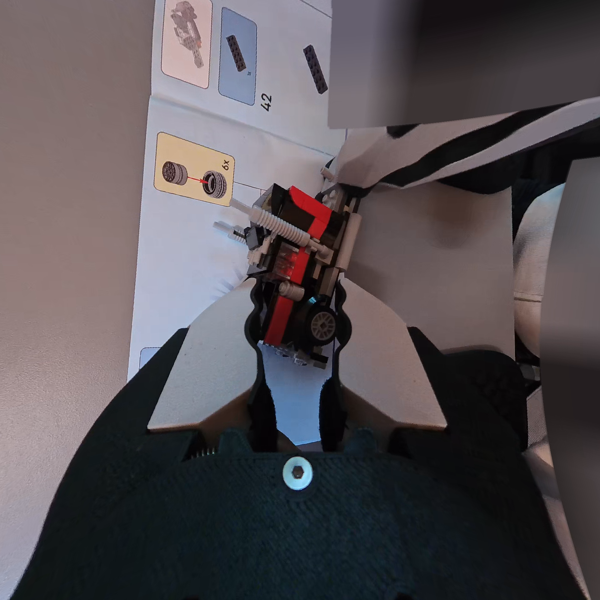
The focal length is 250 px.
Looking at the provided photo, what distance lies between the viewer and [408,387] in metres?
0.071

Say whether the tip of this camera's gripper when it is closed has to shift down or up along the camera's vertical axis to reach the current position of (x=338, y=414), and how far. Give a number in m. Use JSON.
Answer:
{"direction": "down", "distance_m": 0.087}

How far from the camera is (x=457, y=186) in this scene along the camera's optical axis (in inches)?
9.19

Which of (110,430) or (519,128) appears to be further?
(519,128)

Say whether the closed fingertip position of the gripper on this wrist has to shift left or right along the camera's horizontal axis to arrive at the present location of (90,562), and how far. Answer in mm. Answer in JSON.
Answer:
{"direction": "left", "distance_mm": 32}

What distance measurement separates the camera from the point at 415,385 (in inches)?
2.80

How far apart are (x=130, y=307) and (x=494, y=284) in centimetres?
31.2

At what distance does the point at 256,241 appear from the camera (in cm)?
12.5

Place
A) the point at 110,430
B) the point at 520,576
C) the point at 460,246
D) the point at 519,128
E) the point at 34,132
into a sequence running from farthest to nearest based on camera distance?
the point at 460,246 → the point at 34,132 → the point at 519,128 → the point at 110,430 → the point at 520,576

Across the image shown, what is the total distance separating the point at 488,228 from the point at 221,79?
26.6cm

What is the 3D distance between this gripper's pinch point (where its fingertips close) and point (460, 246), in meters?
0.181

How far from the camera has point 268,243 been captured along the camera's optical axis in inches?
4.70

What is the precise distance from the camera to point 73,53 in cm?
12.1

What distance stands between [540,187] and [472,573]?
55.2cm

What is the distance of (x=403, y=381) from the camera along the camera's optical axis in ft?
0.238

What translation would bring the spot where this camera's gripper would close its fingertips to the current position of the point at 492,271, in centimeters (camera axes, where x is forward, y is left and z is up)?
(11.1, -19.5, 2.0)

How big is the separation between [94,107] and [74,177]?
0.038m

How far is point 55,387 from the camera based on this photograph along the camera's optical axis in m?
0.116

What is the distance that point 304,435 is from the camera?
6.51 inches

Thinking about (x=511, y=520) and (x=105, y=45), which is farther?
(x=105, y=45)

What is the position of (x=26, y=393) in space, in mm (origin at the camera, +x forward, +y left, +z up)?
(112, 121, -42)

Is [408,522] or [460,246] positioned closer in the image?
[408,522]

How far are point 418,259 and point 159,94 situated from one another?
20.7 cm

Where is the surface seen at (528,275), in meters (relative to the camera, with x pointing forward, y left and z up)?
(0.341, -0.310, 0.033)

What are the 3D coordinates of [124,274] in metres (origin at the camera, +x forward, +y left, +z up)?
(0.128, 0.089, 0.013)

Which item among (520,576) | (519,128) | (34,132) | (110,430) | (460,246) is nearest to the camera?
(520,576)

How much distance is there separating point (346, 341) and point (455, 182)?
0.218 meters
